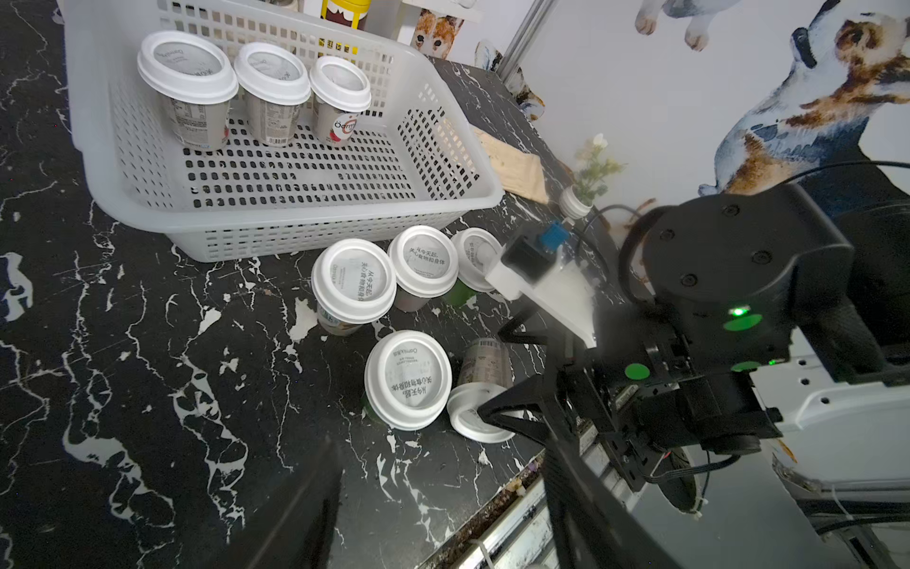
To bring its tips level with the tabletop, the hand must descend 21.0 cm.
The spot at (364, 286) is 6.7 cm above the tabletop.
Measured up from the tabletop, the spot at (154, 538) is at 0.0 cm.
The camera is 30.6 cm above the tabletop.
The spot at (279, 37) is 9.1 cm above the tabletop.
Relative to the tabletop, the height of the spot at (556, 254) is 17.3 cm.
